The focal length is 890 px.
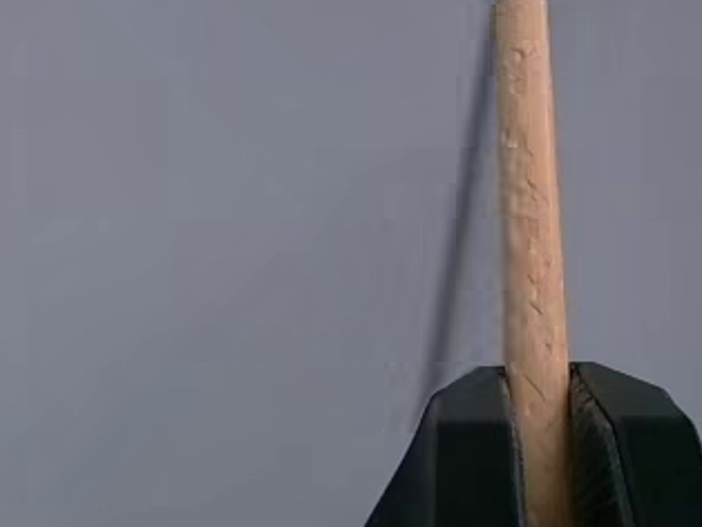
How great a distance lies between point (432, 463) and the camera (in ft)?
0.236

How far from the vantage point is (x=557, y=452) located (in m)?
0.085

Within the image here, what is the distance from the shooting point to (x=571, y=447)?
0.084 metres

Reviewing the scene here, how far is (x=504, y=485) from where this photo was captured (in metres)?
0.068

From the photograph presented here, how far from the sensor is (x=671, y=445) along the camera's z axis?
0.230 feet
